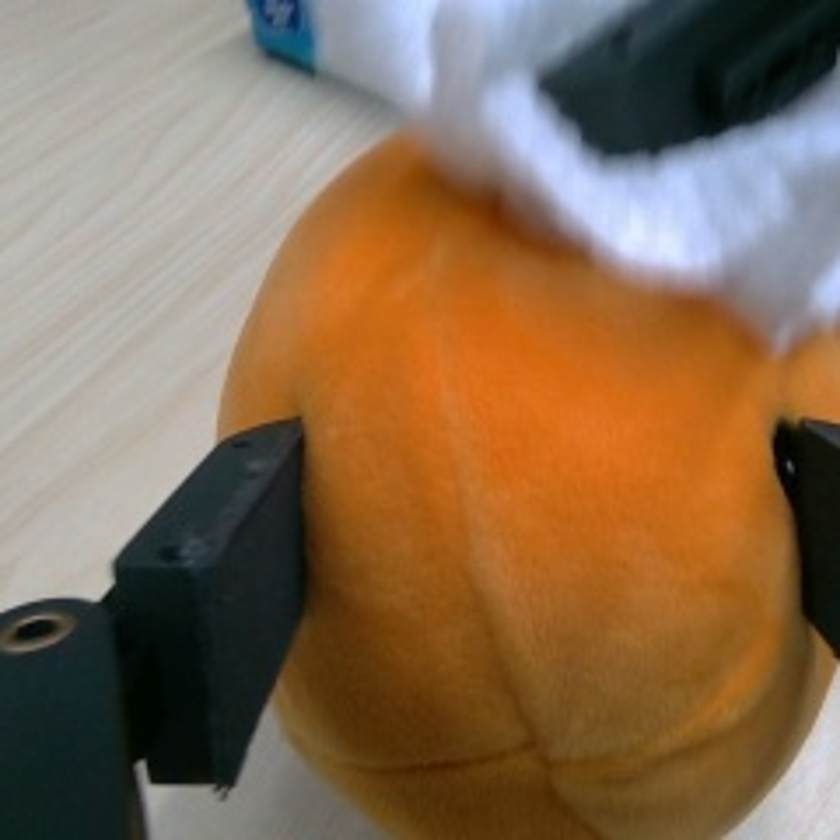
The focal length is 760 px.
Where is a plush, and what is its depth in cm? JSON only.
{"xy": [558, 673], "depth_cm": 7.7}
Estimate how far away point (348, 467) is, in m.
0.08
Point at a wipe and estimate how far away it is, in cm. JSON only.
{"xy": [796, 211], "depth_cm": 9.7}
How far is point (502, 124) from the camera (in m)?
0.09
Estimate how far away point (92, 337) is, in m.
0.25
